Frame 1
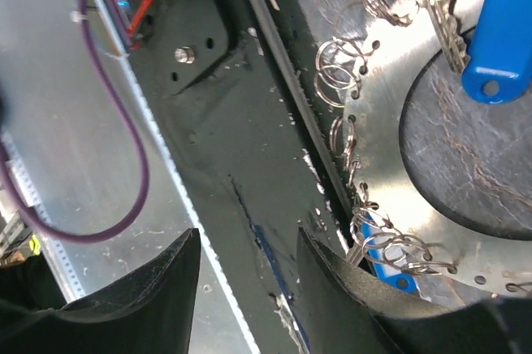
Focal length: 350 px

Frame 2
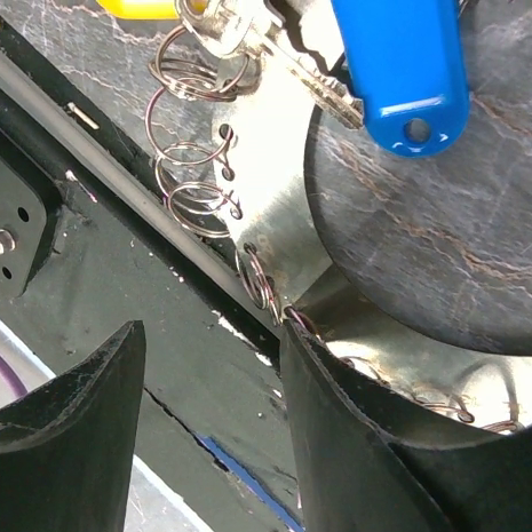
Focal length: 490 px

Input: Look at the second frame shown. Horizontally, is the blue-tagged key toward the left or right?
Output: right
